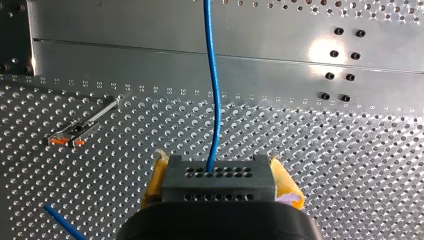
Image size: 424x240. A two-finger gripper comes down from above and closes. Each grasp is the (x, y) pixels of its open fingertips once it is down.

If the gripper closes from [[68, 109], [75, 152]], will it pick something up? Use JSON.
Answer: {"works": true}

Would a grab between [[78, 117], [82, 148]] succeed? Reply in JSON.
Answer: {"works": true}

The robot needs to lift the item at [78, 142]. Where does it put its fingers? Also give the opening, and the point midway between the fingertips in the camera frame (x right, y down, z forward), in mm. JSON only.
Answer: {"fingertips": [[48, 125], [99, 142]], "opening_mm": 52, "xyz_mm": [-145, 6, 316]}

